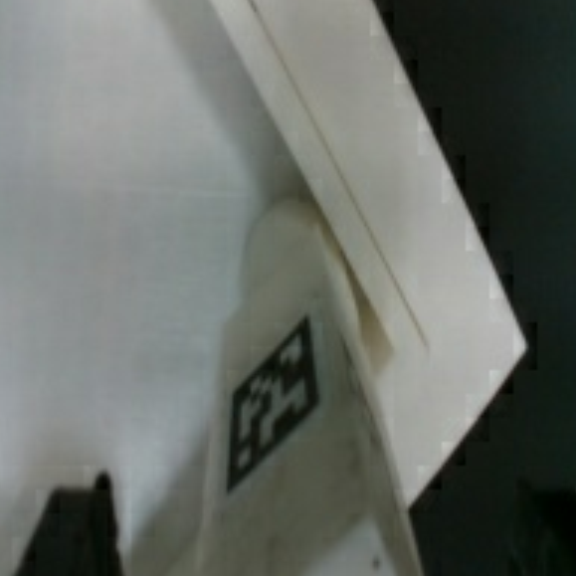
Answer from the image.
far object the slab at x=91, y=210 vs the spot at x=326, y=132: The slab at x=91, y=210.
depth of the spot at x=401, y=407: 136 mm.
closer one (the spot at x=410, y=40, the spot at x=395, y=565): The spot at x=395, y=565.
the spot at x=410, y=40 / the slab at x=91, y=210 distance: 101 mm.
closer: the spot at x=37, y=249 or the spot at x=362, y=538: The spot at x=362, y=538.
